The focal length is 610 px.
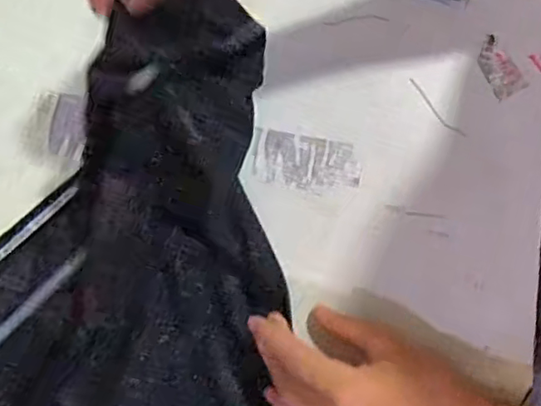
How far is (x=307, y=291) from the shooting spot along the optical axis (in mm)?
441

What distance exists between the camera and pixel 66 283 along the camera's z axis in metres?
0.470

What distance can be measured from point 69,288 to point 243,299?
121 millimetres

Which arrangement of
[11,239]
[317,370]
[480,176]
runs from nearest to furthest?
[317,370] < [480,176] < [11,239]

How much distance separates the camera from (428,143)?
0.441m

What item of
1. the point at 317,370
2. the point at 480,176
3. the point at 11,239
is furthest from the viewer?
the point at 11,239

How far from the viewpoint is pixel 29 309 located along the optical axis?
1.583 ft

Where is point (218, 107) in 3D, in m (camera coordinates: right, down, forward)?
(-0.029, -0.061, 0.404)

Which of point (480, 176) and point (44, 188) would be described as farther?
point (44, 188)

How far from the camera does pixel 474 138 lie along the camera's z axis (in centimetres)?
43.1

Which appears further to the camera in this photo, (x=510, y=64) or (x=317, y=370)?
(x=510, y=64)

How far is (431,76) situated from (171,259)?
0.232m

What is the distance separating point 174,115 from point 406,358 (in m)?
0.217

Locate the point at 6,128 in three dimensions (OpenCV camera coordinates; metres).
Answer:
(-0.193, -0.058, 0.521)

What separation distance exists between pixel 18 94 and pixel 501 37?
14.72 inches

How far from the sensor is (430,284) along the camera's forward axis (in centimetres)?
42.2

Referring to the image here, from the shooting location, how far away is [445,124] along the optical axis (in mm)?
438

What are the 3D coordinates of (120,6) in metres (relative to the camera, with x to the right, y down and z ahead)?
(-0.081, -0.113, 0.373)

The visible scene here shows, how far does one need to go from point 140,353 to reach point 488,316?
9.62 inches

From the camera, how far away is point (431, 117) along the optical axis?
442 millimetres

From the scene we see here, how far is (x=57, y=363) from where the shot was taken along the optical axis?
1.527ft

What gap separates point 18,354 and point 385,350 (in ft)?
0.847
